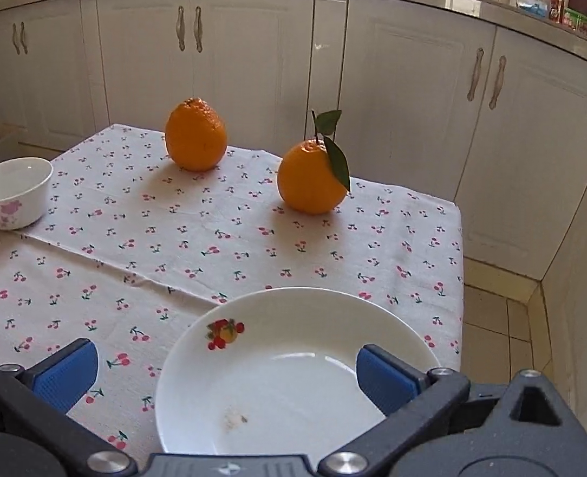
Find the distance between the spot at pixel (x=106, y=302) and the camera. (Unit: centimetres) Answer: Roughly 31.7 centimetres.
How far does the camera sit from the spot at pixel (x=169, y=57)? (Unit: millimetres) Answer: 1133 millimetres.
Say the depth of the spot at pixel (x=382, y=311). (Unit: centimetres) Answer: Roughly 28.3 centimetres from the viewpoint.
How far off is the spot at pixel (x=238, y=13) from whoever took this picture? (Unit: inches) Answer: 39.2 inches from the camera.
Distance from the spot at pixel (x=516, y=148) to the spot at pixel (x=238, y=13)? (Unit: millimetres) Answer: About 835 millimetres.
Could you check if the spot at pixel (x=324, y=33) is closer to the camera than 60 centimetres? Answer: No
